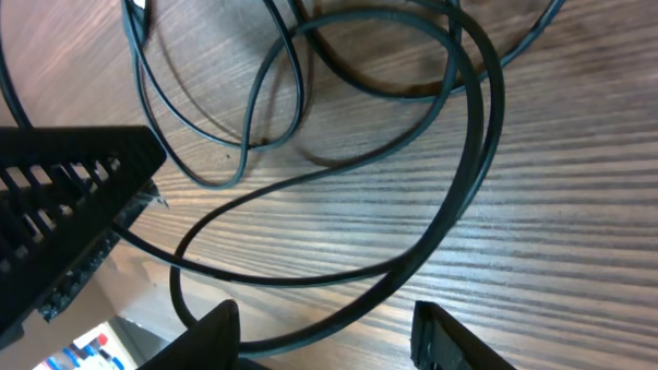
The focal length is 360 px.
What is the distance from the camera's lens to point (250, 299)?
1.077 ft

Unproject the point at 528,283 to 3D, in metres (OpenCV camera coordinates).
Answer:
(0.088, 0.043, 0.154)

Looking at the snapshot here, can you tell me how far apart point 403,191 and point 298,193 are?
7.2 cm

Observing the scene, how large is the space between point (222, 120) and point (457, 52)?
15.6 centimetres

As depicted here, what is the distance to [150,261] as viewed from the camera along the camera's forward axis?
1.500 ft

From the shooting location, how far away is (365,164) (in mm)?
175

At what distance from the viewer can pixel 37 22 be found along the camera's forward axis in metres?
0.323

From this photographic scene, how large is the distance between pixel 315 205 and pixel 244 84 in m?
0.081

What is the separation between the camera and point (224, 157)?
0.246 metres

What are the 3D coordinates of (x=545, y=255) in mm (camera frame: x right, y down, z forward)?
(89, 29, 144)

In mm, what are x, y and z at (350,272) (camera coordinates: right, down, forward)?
(13, 51, 205)

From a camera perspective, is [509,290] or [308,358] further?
[308,358]

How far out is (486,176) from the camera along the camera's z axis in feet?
0.469

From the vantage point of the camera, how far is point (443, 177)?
0.155 metres

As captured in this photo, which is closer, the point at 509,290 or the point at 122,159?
the point at 122,159

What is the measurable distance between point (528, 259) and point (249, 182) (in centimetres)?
17.1

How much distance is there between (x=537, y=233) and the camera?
0.141m

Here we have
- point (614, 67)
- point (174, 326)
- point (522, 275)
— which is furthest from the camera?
point (174, 326)

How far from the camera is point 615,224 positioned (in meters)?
0.123

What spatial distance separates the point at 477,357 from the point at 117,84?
321 millimetres

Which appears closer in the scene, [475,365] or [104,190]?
[475,365]

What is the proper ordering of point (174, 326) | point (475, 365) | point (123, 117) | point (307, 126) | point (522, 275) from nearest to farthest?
point (475, 365), point (522, 275), point (307, 126), point (123, 117), point (174, 326)

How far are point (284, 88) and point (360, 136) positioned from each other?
4.9 centimetres
